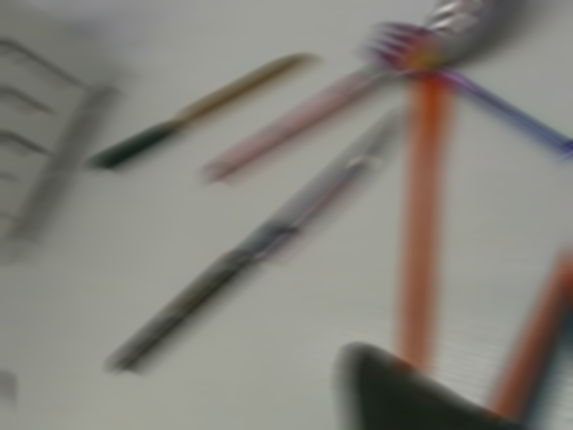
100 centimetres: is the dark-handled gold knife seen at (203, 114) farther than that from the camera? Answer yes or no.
No.
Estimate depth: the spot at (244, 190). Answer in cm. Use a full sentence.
The camera is separated from the spot at (244, 190) by 40.6 centimetres.
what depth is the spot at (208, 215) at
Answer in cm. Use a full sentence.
The distance between the lens and the spot at (208, 215) is 41.8 centimetres.
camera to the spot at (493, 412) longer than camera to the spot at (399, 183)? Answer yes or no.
No.
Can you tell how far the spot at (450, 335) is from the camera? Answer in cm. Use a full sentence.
The distance between the lens and the spot at (450, 335) is 29.2 centimetres.
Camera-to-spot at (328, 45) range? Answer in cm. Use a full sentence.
In camera coordinates, the spot at (328, 45) has a depth of 41.0 centimetres.
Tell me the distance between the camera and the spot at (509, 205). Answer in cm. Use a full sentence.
The camera sees the spot at (509, 205) at a depth of 30.0 centimetres.
